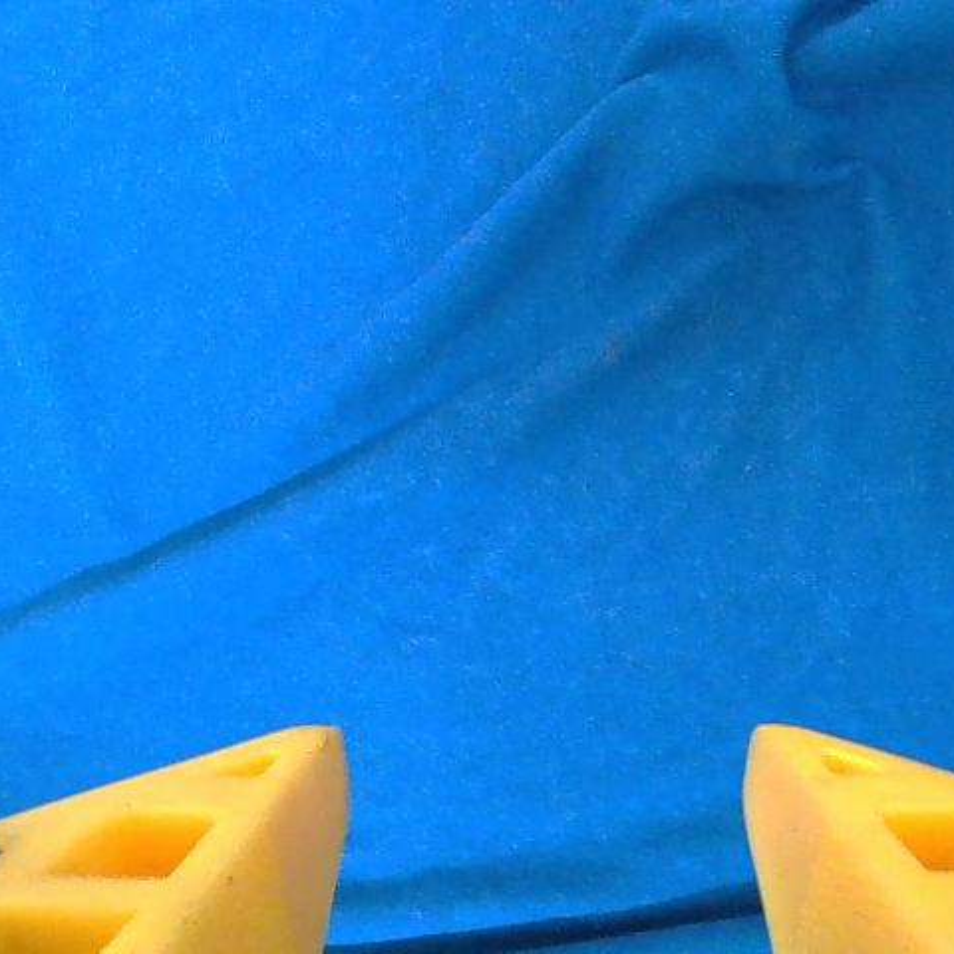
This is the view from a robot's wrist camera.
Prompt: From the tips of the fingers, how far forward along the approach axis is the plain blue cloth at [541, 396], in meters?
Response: The plain blue cloth at [541, 396] is 0.083 meters ahead.

